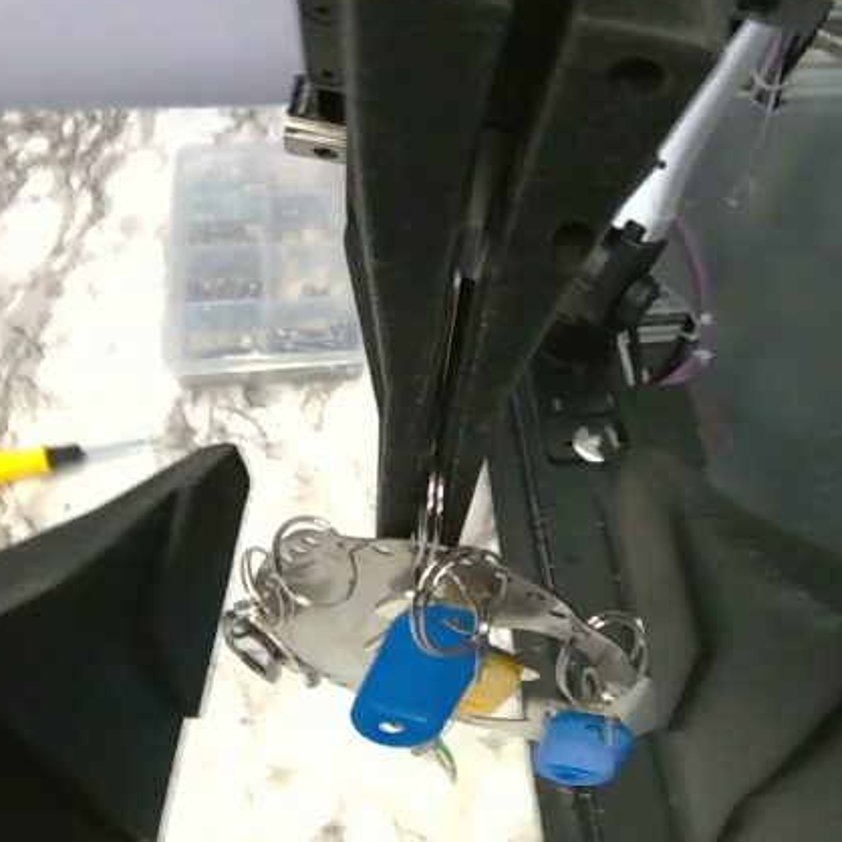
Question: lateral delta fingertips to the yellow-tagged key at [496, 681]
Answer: 0.014 m right

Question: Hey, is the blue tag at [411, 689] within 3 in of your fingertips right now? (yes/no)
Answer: yes

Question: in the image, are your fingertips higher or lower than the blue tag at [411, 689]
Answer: higher

